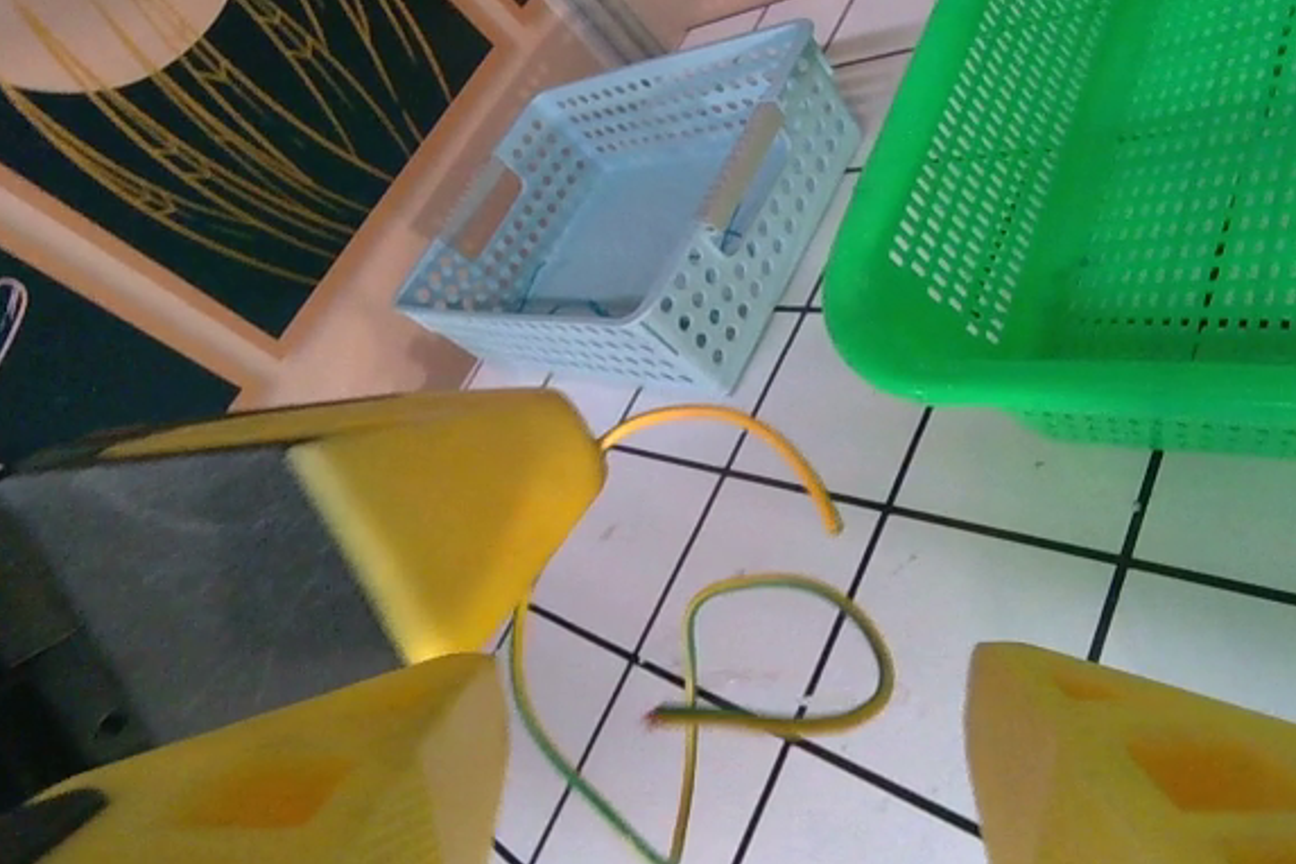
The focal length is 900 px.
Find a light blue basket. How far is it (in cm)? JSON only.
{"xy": [659, 188], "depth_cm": 65.4}
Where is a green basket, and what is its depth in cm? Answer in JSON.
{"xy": [1098, 243], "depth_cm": 38.2}
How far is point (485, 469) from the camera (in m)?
0.12
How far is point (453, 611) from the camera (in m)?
0.11
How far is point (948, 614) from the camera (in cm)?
33.5
